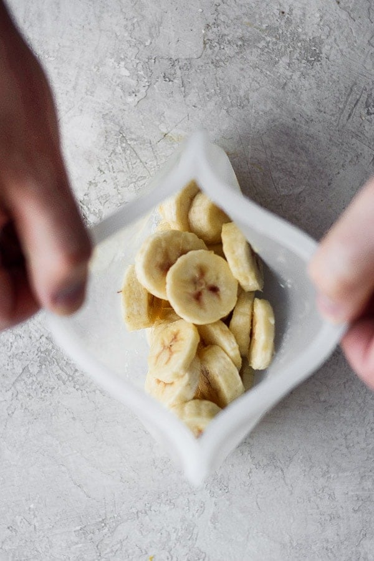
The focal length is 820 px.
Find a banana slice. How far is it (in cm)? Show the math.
Pixel: (262, 335)
Opposite edges: (260, 369), (263, 300)
Size in pixels = sqrt((263 - 260)^2 + (369 - 300)^2) = 69 px
True size: about 3.0 cm
Distance = focal length * true size / size in pixels = 820 * 3.0 / 69 = 35.7 cm
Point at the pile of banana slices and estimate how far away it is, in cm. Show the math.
Pixel: (198, 308)
Opposite edges: (189, 183), (202, 432)
Size in pixels = sqrt((202 - 189)^2 + (432 - 183)^2) = 249 px
True size: about 10.8 cm
Distance = focal length * true size / size in pixels = 820 * 10.8 / 249 = 35.6 cm
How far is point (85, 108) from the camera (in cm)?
39.7
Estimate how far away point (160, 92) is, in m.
0.39
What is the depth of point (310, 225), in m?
0.38
